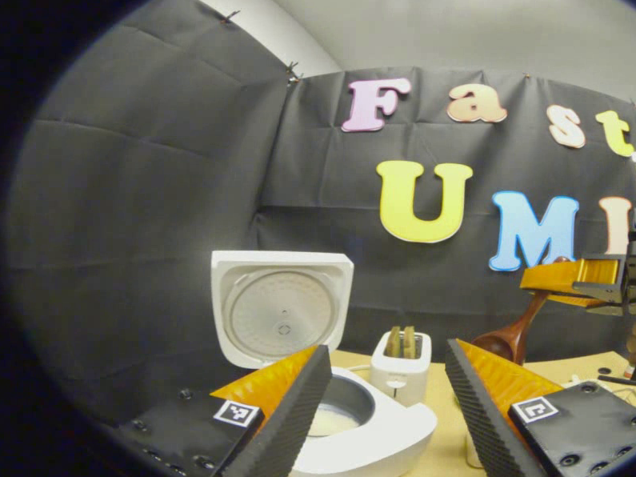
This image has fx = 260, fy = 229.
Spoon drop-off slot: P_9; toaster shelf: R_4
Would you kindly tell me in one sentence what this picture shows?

A gripper's view of a table with an open white rice cooker, a toaster holding bread and a wooden spoon held by another gripper, in front of a black backdrop with colourful letters.

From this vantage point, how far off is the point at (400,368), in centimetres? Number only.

46.5

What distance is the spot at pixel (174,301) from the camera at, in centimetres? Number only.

75.9

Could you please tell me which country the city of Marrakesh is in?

Marrakesh is in Morocco.

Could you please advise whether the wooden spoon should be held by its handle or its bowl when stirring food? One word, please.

Handle

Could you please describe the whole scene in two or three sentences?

A light wooden table stands in front of black fabric decorated with large pastel letters. On it are a white rice cooker with its lid open and a small white toaster with bread in its slots. Black and orange gripper fingers reach in from the bottom, and another gripper on the right holds a wooden spoon.

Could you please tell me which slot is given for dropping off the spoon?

Slot P_9

